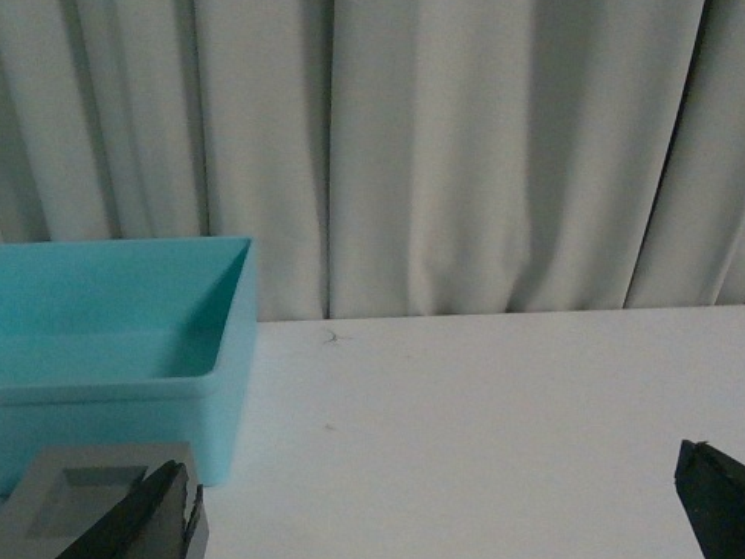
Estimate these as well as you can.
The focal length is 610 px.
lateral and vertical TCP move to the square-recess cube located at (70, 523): 172 millimetres left; 197 millimetres down
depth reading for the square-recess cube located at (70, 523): 343 millimetres
